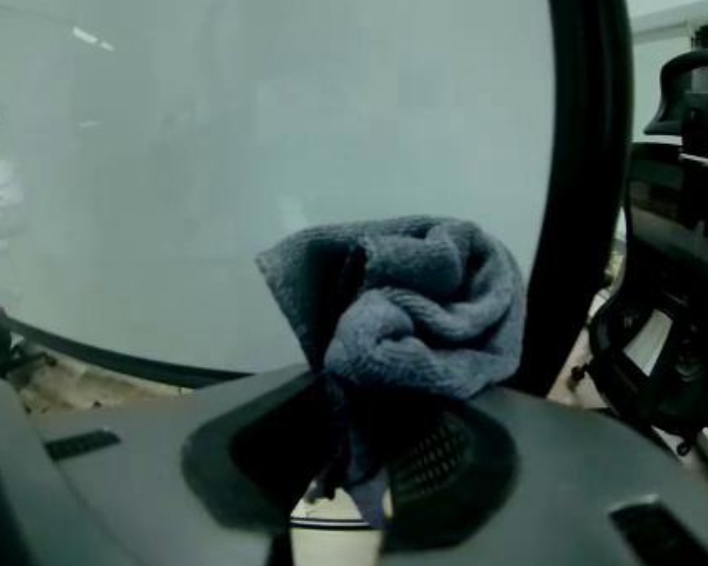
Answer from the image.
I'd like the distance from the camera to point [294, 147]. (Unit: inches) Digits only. 12.8
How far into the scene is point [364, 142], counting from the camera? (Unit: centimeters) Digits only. 31.9
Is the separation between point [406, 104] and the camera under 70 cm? yes
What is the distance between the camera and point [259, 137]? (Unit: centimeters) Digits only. 32.0
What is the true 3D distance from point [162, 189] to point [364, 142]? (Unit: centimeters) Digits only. 35.5
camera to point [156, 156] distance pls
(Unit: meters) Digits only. 0.334
